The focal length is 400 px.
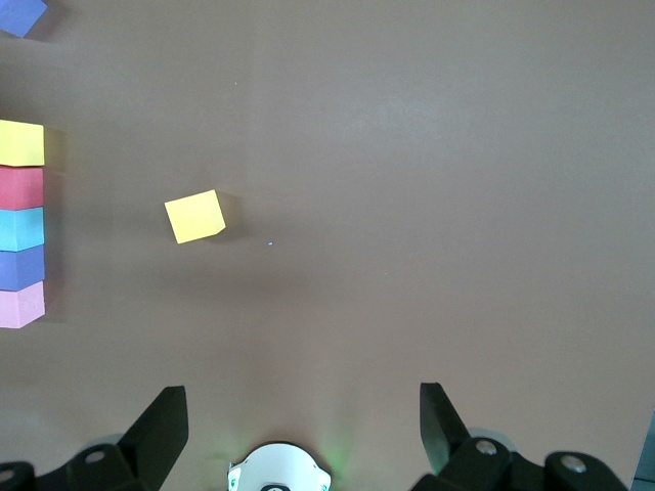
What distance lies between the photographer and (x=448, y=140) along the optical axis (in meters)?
0.612

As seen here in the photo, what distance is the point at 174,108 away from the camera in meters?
0.594

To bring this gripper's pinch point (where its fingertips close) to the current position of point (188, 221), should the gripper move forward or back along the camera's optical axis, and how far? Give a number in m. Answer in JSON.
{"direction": "forward", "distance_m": 0.408}

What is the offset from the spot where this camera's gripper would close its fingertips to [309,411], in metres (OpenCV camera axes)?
(-0.026, 0.238, 0.550)

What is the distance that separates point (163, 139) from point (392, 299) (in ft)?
1.460

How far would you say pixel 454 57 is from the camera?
0.585 metres

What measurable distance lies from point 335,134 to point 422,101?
140 millimetres

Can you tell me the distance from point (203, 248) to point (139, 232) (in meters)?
0.104

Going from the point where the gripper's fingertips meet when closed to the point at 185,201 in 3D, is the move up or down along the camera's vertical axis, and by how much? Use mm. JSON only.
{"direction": "up", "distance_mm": 126}

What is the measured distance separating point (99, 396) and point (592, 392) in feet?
2.915

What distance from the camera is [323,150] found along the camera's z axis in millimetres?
612

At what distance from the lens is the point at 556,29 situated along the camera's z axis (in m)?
0.578

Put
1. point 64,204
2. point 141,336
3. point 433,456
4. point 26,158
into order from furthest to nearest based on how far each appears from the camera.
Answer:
point 141,336 > point 64,204 > point 26,158 > point 433,456

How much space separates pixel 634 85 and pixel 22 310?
3.275 ft

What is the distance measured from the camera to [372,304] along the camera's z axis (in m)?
0.670

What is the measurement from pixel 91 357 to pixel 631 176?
0.951 m

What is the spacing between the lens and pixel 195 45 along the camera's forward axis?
575 mm

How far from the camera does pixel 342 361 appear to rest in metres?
0.692

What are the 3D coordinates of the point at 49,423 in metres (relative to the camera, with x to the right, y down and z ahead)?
(-0.508, 0.321, 0.710)

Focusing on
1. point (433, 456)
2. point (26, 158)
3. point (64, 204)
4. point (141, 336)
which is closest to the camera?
point (433, 456)

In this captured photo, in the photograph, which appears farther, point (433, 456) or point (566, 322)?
point (566, 322)

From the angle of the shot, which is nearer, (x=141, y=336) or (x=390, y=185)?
(x=390, y=185)

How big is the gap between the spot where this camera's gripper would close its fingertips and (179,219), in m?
0.466

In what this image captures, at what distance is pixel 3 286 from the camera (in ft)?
1.915

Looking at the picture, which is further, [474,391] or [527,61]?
[474,391]

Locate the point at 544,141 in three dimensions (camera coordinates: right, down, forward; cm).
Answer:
(33.6, -16.5, 61.4)

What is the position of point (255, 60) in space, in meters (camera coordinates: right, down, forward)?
(-0.110, -0.275, 0.581)
